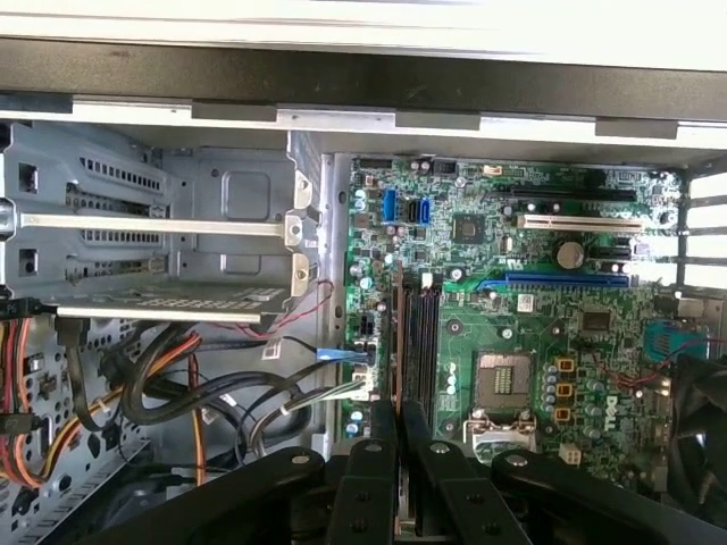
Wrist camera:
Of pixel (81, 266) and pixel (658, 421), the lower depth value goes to pixel (81, 266).
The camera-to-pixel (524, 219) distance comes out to 309 millimeters.
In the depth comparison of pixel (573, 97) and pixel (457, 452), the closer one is pixel (457, 452).
